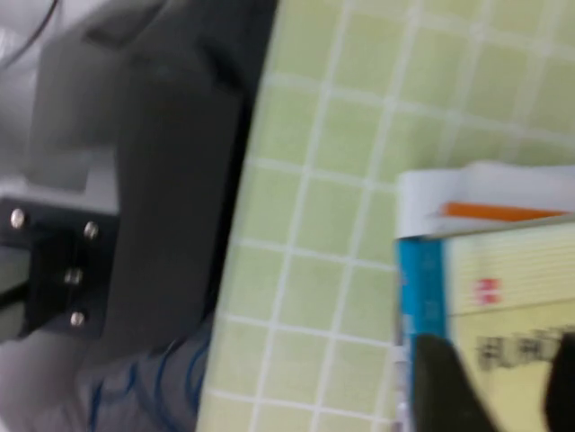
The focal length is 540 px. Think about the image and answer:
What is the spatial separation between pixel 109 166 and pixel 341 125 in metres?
0.147

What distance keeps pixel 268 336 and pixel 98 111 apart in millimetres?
176

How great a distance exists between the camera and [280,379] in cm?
34.6

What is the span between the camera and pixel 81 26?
334 mm

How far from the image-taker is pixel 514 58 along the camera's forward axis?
0.328 metres

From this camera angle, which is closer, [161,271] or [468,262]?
[468,262]

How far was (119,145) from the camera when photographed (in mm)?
342

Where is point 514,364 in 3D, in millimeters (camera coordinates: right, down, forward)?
(116, 70, 271)

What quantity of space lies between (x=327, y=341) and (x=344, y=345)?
0.037 feet

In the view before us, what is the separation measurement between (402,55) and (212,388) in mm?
236

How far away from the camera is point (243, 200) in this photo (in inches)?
13.18

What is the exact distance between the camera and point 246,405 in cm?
34.7

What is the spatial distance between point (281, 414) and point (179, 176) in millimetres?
167

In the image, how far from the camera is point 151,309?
14.45 inches

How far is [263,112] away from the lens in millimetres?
330

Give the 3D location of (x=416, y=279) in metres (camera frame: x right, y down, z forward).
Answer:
(0.066, 0.028, 0.263)

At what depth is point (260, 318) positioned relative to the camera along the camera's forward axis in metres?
0.342

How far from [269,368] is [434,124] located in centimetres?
18.3

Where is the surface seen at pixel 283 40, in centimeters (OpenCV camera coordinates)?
(0.2, -10.8, 32.6)
